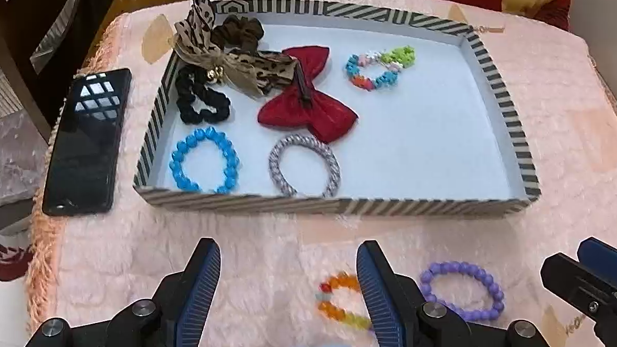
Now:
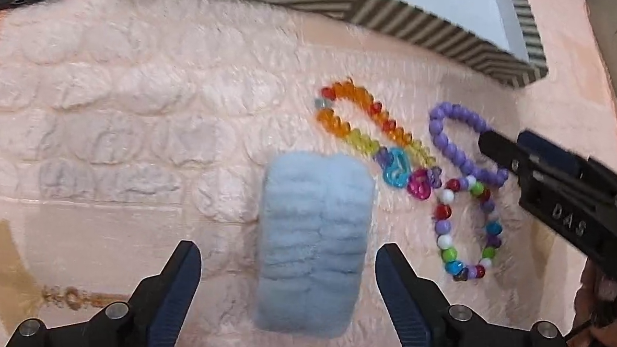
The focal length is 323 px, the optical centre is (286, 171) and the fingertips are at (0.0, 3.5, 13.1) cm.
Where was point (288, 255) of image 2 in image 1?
out of view
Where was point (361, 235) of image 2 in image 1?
out of view
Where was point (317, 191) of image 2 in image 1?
out of view
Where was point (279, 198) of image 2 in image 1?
out of view
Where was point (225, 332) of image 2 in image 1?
out of view
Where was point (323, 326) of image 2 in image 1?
out of view
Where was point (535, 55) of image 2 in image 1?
[528, 176]
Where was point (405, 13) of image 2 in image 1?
[384, 205]
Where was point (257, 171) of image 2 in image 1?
out of view
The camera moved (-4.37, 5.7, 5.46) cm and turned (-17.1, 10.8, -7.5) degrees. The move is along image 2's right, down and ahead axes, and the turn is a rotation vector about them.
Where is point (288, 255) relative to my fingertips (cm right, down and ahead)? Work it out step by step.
Same point in image 1: out of view, so can't triangulate
Estimated depth ≈ 12.7 cm
Right of the camera = (x − centre x) × depth / focal length = (288 − 286) × 12.7 / 323 = 0.1 cm
Down from the camera = (y − centre y) × depth / focal length = (255 − 171) × 12.7 / 323 = 3.3 cm
From the fingertips = (right, down, depth) − fingertips = (0.1, 3.3, 12.7) − (0.0, 3.5, 13.1) = (0.1, -0.2, -0.4) cm
Between the fingers? yes
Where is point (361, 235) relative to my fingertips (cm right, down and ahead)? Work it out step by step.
Same point in image 1: out of view, so can't triangulate
Estimated depth ≈ 13.3 cm
Right of the camera = (x − centre x) × depth / focal length = (361 − 286) × 13.3 / 323 = 3.1 cm
Down from the camera = (y − centre y) × depth / focal length = (235 − 171) × 13.3 / 323 = 2.6 cm
From the fingertips = (right, down, depth) − fingertips = (3.1, 2.6, 13.3) − (0.0, 3.5, 13.1) = (3.1, -0.9, 0.2) cm
Between the fingers? maybe
